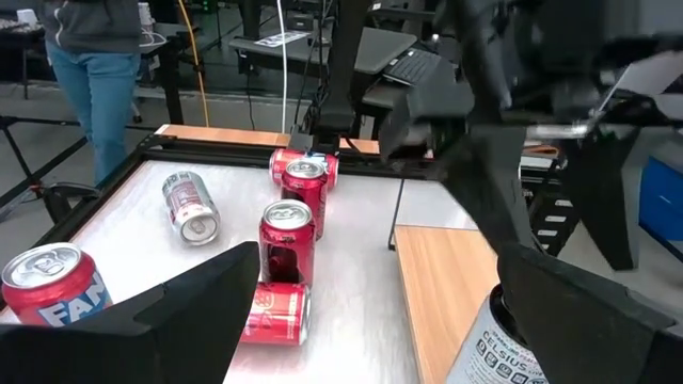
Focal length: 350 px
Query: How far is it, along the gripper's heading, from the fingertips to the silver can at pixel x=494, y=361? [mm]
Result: approximately 53 mm
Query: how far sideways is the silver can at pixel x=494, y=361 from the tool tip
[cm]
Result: 7.4 cm right
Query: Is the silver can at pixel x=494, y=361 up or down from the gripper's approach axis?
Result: down
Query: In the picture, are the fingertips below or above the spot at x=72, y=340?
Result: above
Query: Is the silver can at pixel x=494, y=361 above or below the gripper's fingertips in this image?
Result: below
